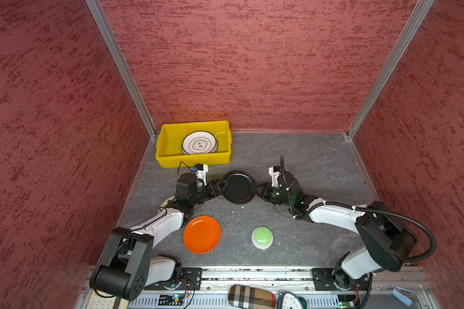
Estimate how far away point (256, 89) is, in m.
1.054
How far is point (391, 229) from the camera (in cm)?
48.8
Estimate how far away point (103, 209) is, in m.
0.841
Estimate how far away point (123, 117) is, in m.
0.990
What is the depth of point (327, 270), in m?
0.767
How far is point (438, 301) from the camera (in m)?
0.714
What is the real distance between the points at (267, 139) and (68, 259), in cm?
99.1
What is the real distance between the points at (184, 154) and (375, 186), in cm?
100.2
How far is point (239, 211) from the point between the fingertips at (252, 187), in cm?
14.1
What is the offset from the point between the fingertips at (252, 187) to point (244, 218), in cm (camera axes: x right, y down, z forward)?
-3.4, 13.9, 3.3
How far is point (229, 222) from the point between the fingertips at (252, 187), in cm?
18.4
